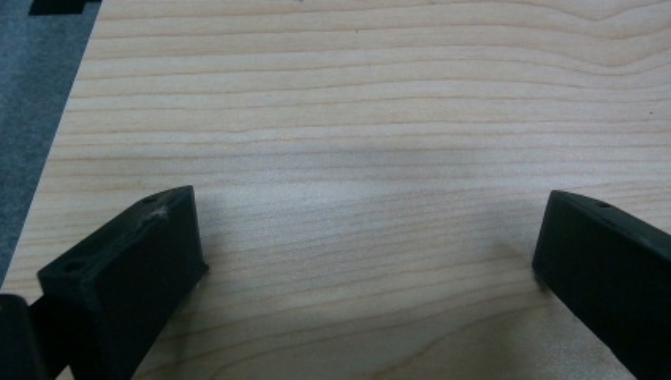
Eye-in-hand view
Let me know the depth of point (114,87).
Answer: 12.4 cm
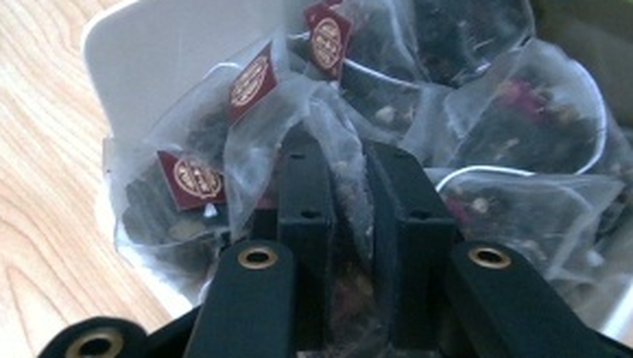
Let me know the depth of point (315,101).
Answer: 10.9 cm
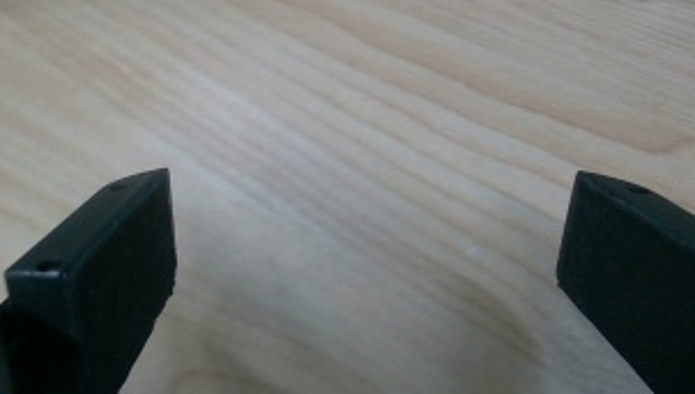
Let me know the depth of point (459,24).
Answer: 16.7 cm
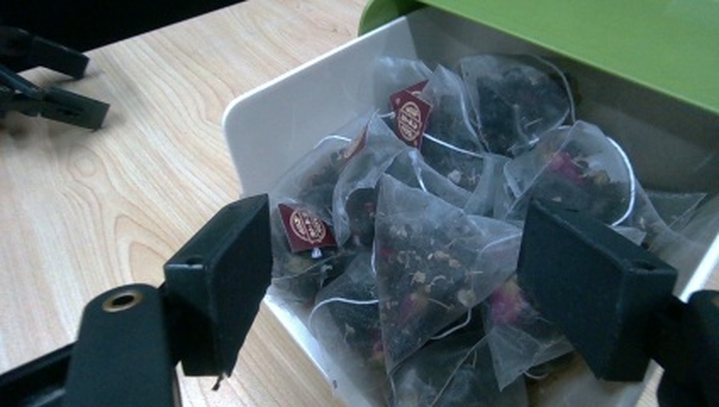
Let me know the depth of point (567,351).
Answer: 9.7 cm
